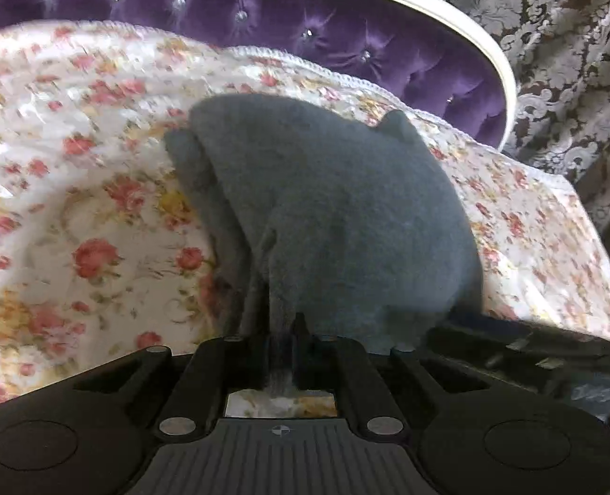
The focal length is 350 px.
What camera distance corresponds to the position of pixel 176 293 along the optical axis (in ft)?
0.517

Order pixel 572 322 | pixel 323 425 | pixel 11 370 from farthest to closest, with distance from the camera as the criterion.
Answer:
pixel 572 322 → pixel 11 370 → pixel 323 425

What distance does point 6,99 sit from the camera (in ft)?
0.581

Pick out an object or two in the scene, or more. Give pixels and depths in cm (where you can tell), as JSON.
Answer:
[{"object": "floral bedspread", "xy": [25, 187], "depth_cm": 14.8}, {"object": "small grey fleece garment", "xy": [331, 210]}]

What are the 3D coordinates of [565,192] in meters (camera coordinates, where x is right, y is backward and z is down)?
(0.592, -0.623, -0.119)

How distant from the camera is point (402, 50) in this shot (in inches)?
17.68

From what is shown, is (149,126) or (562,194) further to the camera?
(562,194)

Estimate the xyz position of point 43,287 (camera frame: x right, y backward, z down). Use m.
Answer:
(-0.118, -0.126, 0.019)

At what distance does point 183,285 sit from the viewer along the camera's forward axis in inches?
6.37

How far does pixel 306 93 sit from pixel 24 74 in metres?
0.290

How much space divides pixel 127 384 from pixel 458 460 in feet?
0.234

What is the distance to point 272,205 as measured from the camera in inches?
6.66

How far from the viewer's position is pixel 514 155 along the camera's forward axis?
0.697 metres

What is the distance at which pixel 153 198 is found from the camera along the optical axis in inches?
7.28

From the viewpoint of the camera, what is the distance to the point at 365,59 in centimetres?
45.0

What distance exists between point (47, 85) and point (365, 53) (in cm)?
40.7

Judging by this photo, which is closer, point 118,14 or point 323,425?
point 323,425

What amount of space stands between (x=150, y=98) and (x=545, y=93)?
0.722m
